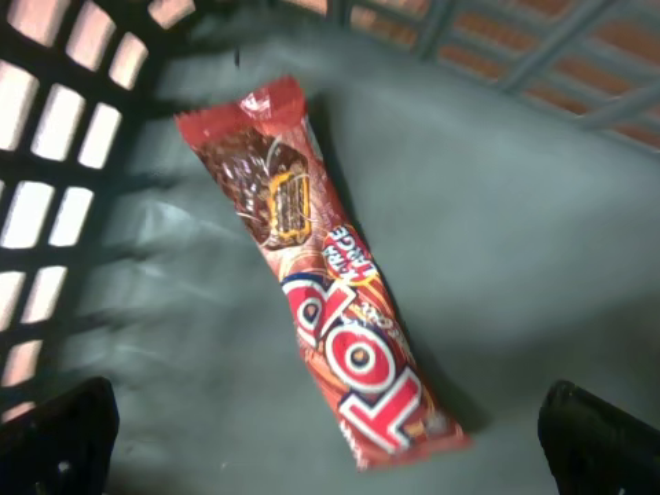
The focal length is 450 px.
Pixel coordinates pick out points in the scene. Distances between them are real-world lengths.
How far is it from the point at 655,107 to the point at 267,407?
19.5 centimetres

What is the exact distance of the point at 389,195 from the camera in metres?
0.202

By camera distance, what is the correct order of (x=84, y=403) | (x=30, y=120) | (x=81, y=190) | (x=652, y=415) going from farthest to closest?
1. (x=652, y=415)
2. (x=81, y=190)
3. (x=30, y=120)
4. (x=84, y=403)

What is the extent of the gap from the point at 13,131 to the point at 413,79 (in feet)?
0.498

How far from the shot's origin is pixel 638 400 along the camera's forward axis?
20.2cm

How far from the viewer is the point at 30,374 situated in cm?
19.5

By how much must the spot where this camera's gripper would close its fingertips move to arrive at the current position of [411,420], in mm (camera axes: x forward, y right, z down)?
(92, 36, 38)

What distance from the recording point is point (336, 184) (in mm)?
202

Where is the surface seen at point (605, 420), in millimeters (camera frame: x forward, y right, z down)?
(76, 47, 30)

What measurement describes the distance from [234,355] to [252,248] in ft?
0.170

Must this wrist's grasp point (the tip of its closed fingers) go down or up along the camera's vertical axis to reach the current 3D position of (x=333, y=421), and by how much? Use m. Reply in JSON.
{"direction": "down", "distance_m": 0.048}

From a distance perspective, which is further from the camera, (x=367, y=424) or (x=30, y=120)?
(x=367, y=424)

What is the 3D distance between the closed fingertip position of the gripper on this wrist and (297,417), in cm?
12.6

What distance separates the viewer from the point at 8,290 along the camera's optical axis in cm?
16.5

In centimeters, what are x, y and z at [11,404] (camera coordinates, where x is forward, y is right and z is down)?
(18.8, -13.7, 6.8)

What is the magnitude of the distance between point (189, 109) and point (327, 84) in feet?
0.208

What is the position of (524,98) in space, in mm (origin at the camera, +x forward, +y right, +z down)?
(178, 77, -59)

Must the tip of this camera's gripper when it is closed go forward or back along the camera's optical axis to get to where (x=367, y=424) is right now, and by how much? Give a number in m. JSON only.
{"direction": "forward", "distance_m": 0.091}

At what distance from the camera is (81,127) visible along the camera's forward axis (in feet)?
0.548

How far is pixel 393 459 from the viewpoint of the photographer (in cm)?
18.9

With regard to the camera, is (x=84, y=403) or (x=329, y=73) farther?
(x=329, y=73)

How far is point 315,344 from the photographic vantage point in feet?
0.610

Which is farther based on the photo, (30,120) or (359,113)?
(359,113)

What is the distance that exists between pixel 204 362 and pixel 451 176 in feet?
0.472

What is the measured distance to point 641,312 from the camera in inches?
7.84

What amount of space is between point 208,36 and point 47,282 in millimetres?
125

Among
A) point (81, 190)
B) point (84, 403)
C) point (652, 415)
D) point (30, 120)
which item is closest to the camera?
point (84, 403)
